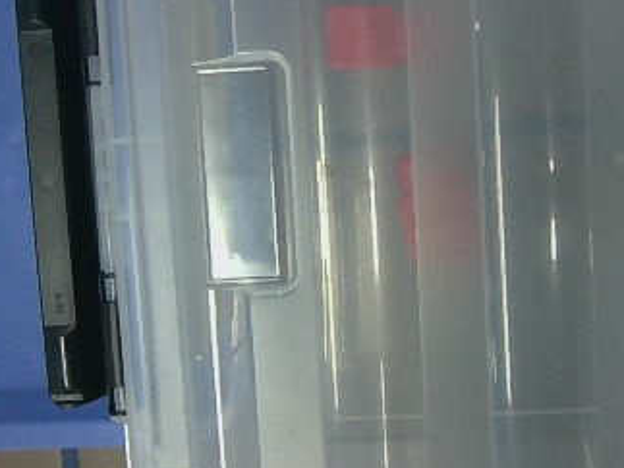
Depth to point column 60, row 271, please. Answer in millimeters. 349
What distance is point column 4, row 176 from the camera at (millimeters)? 502
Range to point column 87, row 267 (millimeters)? 348
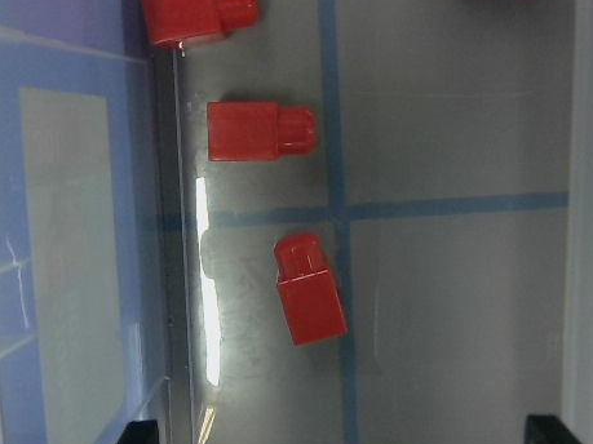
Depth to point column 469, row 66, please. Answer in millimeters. 348
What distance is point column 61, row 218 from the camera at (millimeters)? 238
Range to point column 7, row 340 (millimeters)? 201
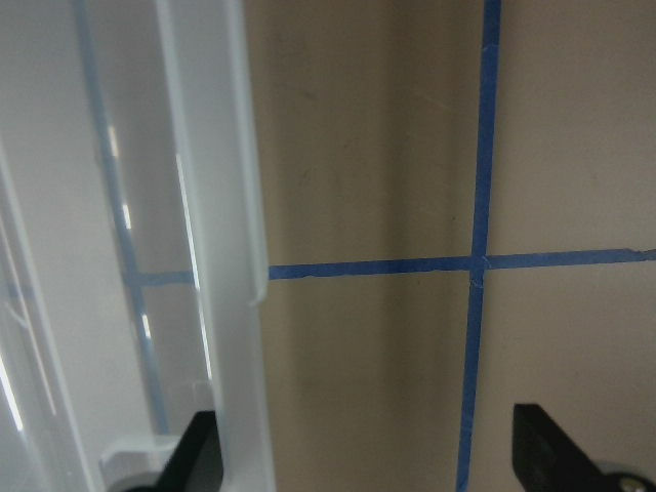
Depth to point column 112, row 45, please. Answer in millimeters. 274
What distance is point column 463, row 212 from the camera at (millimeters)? 313
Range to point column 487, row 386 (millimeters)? 360
